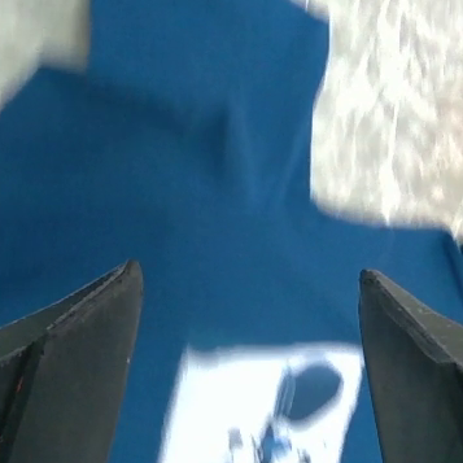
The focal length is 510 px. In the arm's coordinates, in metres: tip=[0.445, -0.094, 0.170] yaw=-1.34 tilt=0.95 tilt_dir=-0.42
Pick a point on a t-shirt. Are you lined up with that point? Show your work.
T-shirt: pixel (162, 156)
Where the gripper would land if it went straight down: (77, 212)
Gap right in the picture ≈ 0.047 m
Gap up in the picture ≈ 0.027 m
Picture right, in the arm's axes = (cos(yaw), sin(yaw)) = (cos(-1.34), sin(-1.34)) = (0.229, -0.973)
Picture up, in the arm's axes = (-sin(yaw), cos(yaw)) = (0.973, 0.229)
Move = gap right * picture right + gap up * picture up = 0.047 * (0.229, -0.973) + 0.027 * (0.973, 0.229) = (0.037, -0.040) m
Target = tip + move = (0.445, -0.094) + (0.037, -0.040) = (0.482, -0.134) m
Distance to move = sqrt(0.037^2 + (-0.040)^2) = 0.054 m
Lined up (within 0.02 m)? 0.054 >= 0.02, so no
